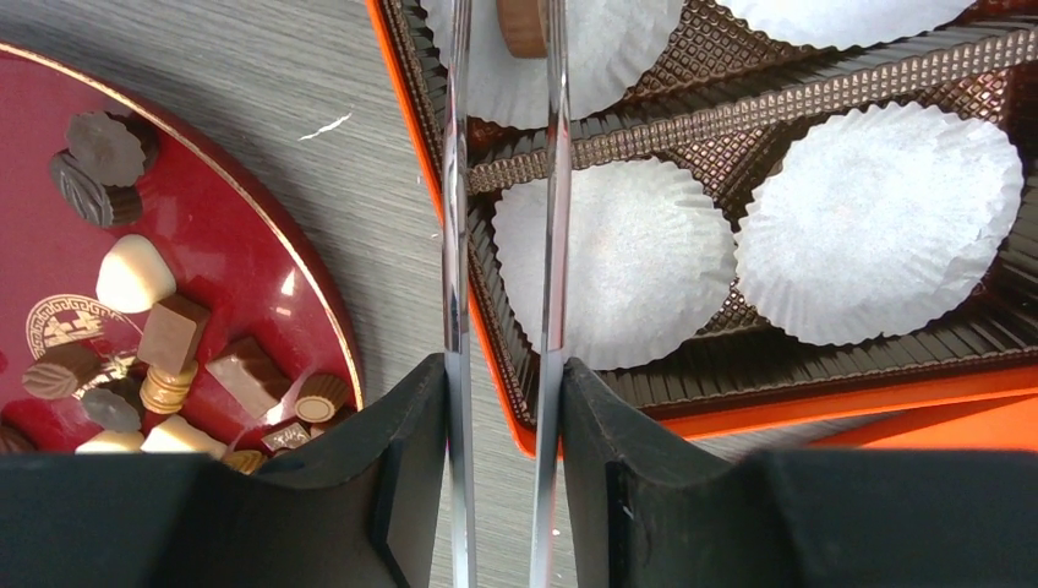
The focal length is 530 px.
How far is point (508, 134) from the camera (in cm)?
19.1
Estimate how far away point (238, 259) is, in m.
0.239
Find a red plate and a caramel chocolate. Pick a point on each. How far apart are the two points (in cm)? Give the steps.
Red plate: pixel (235, 250), depth ≈ 23.8 cm
Caramel chocolate: pixel (66, 366), depth ≈ 25.9 cm
Difference in the image plane ≈ 11.1 cm
Depth difference = 25.9 - 23.8 = 2.1 cm
Total distance = √(difference in the image plane² + depth difference²) = √(11.1² + 2.1²) = 11.3 cm
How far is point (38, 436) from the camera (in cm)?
30.2
